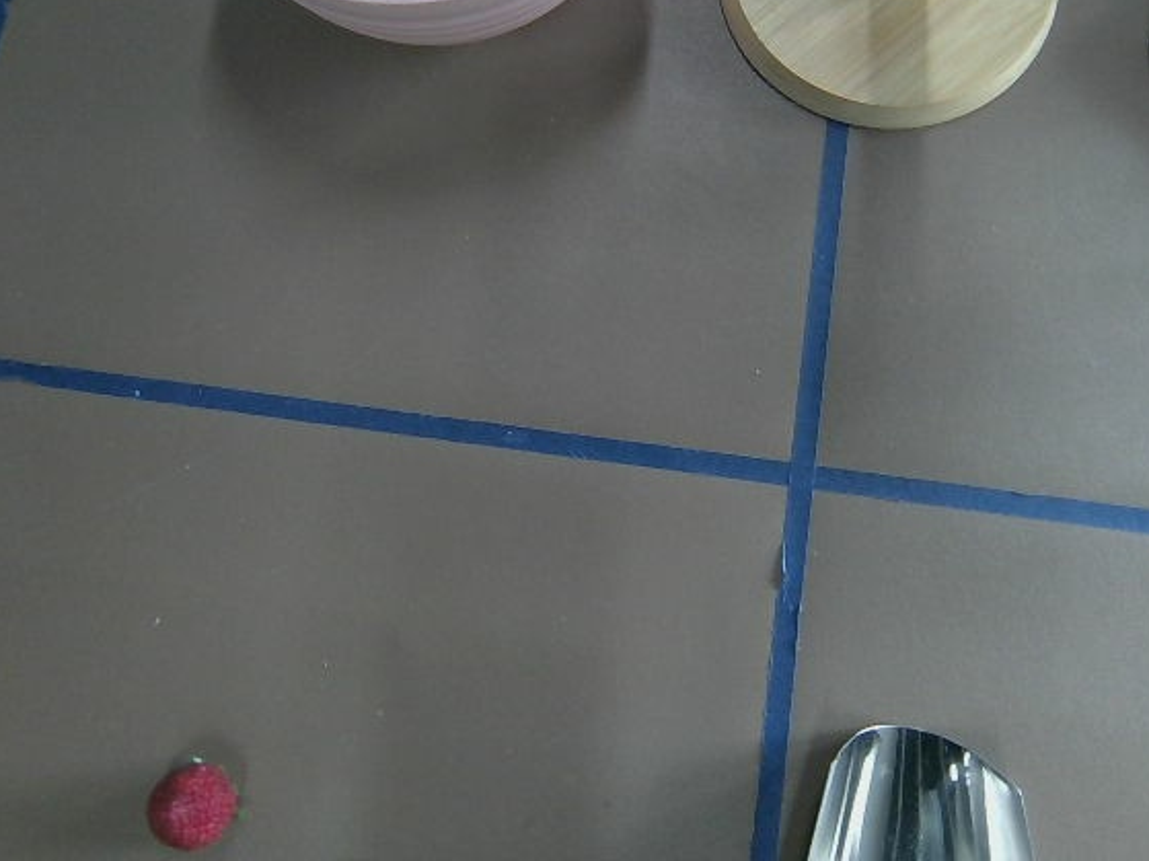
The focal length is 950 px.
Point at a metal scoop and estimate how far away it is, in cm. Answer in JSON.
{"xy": [909, 794], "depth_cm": 36.4}
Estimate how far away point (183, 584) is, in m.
0.400
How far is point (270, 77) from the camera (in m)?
0.443
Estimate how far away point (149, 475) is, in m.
0.409
